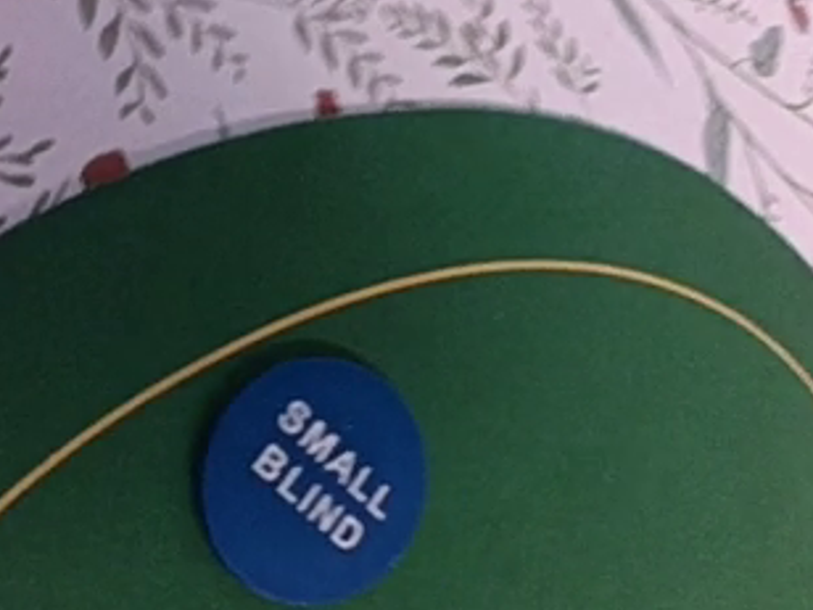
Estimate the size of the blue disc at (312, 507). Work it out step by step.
Actual size ≈ 4.8 cm
Endpoints: (312, 360), (312, 606)
Size in pixels = 606 - 360 = 246 px
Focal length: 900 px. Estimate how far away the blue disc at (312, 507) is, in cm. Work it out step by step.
Depth = focal length * actual size / size in pixels = 900 * 4.8 / 246 = 17.6 cm
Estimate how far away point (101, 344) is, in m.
0.152
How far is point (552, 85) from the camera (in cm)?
22.2
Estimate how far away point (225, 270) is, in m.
0.166
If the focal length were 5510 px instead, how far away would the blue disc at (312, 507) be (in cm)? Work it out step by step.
Depth = focal length * actual size / size in pixels = 5510 * 4.8 / 246 = 107.5 cm
